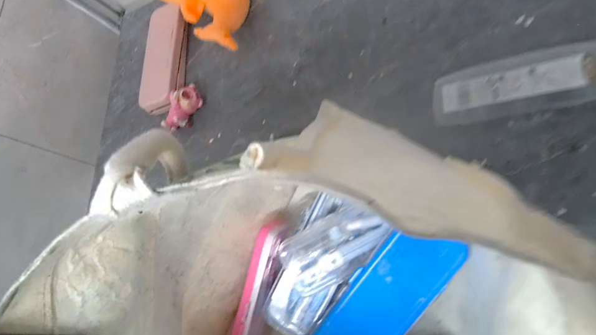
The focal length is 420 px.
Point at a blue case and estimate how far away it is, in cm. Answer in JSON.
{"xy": [398, 283], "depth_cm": 28.5}
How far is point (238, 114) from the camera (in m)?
0.548
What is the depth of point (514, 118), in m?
0.360
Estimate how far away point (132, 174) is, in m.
0.196
